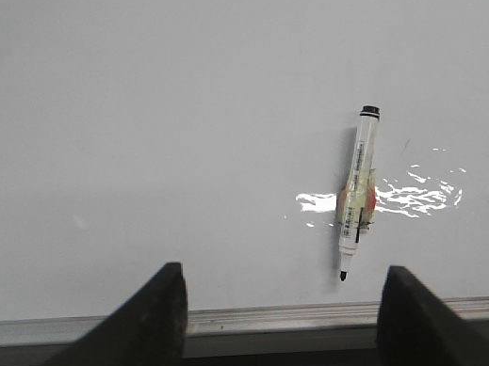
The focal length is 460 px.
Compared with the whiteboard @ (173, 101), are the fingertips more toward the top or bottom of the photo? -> bottom
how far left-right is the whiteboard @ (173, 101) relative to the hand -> left: 8.7cm
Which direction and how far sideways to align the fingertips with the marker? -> right: 5.8cm
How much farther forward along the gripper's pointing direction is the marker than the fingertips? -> 22.7cm
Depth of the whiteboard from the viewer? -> 38.0cm
